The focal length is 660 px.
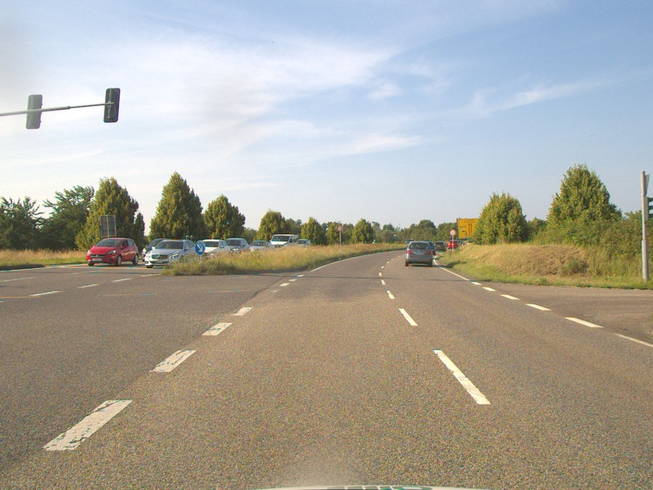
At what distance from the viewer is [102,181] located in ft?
224

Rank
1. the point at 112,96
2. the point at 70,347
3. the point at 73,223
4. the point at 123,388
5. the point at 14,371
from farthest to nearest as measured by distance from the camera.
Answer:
1. the point at 73,223
2. the point at 112,96
3. the point at 70,347
4. the point at 14,371
5. the point at 123,388

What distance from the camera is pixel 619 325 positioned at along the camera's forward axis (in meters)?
12.9

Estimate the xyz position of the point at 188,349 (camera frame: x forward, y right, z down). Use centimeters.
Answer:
(930, -193, 140)

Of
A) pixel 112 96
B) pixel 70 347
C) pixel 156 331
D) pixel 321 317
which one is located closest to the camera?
pixel 70 347

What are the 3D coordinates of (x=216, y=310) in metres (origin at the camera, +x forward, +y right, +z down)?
(14.55, -2.40, 1.37)

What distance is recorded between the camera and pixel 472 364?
829 centimetres

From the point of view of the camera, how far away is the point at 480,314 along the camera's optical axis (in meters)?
14.3

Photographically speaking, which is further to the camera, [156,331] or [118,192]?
[118,192]

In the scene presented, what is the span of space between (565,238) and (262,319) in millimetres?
24377

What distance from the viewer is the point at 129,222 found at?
67186 millimetres

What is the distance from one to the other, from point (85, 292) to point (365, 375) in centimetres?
1304

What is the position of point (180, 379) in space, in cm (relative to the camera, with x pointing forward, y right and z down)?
(730, -160, 141)

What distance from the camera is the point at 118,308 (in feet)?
48.4

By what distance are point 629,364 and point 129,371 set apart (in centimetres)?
633

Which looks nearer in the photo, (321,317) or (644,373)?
(644,373)

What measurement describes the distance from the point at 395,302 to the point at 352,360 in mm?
8404

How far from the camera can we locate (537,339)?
35.2 ft

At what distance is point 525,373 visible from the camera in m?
7.83

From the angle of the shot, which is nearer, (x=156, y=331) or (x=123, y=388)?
(x=123, y=388)

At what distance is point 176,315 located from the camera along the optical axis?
13.5 metres

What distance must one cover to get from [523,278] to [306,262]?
1444 centimetres

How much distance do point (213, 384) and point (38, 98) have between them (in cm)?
2520
